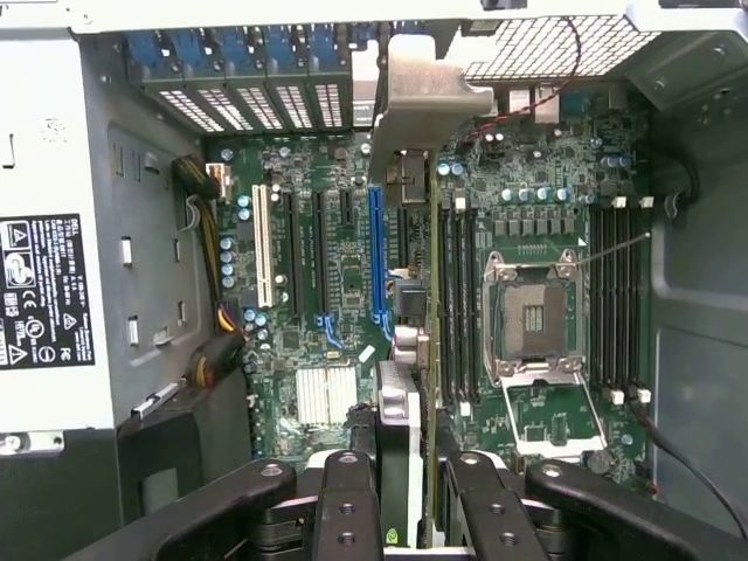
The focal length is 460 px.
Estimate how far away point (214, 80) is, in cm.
22.4
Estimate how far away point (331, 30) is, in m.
0.21
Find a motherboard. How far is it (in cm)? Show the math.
Pixel: (541, 275)
Edges: (223, 289), (648, 289)
Apparent size = 648 - 223 = 425 px
True size ~ 31.8 cm
Depth = focal length * true size / apparent size = 460 * 31.8 / 425 = 34.4 cm
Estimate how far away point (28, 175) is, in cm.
18.8
